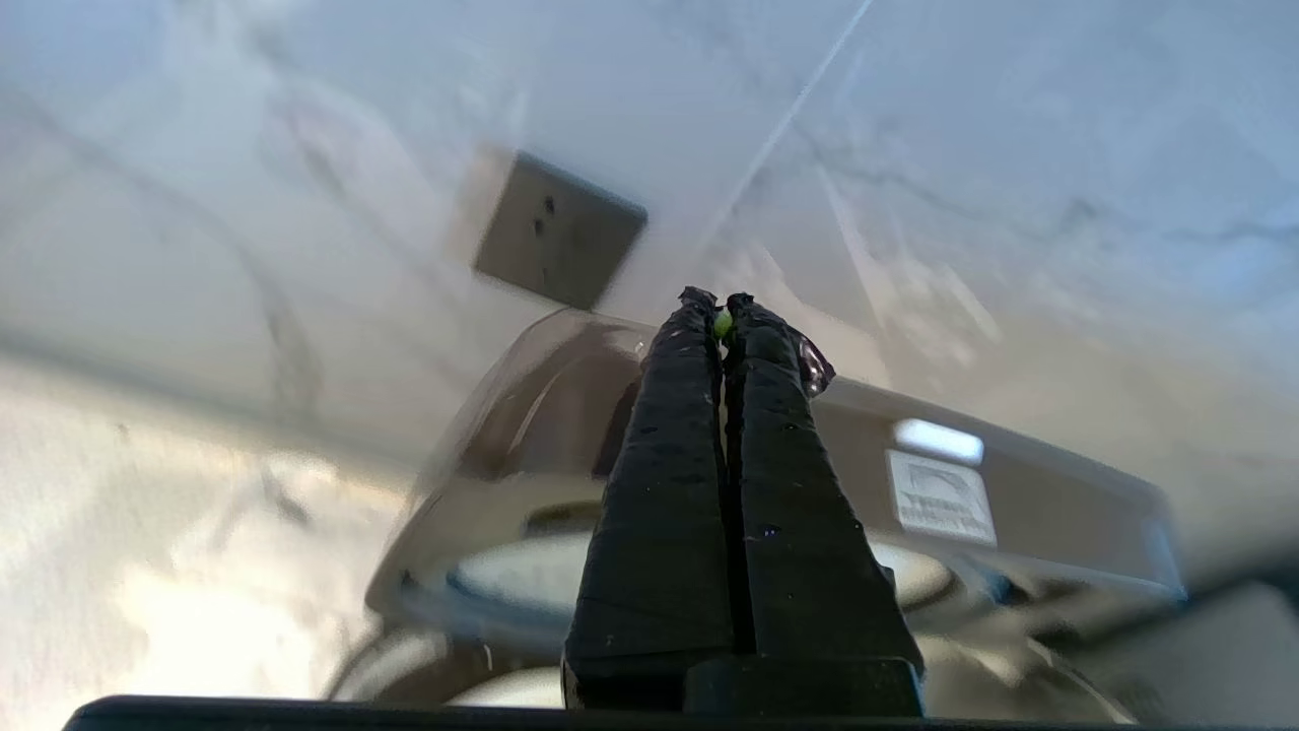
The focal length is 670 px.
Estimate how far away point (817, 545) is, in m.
0.081
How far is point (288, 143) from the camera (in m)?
0.392
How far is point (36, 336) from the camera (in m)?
0.486
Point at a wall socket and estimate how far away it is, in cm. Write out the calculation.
Position in the image: (557, 229)
Opposite edges: (494, 209), (622, 261)
Apparent size = √((622 - 494)² + (261 - 209)²) = 138 px
True size ≈ 8.9 cm
Depth = focal length · true size / apparent size = 670 · 8.9 / 138 = 43.2 cm
